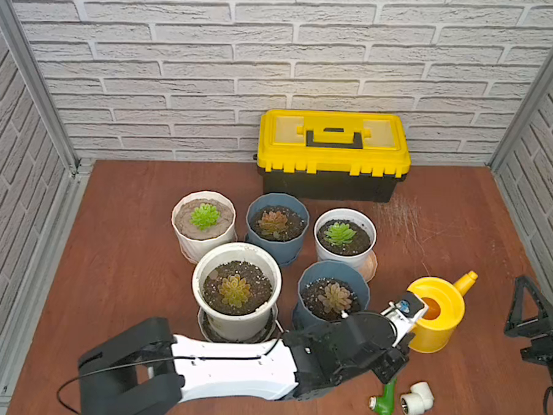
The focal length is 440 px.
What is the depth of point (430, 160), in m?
1.258
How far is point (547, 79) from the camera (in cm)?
102.1
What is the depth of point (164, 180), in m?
1.192
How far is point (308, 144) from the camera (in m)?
1.033
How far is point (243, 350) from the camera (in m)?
0.540
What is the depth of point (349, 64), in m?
1.035
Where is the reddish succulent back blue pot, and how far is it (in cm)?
(273, 223), 96.4 cm
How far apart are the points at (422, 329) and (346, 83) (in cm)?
61.2
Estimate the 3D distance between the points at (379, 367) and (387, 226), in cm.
47.8
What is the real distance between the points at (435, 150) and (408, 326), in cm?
72.8
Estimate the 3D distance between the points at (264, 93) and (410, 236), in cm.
50.1
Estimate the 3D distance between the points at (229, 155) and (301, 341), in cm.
73.4
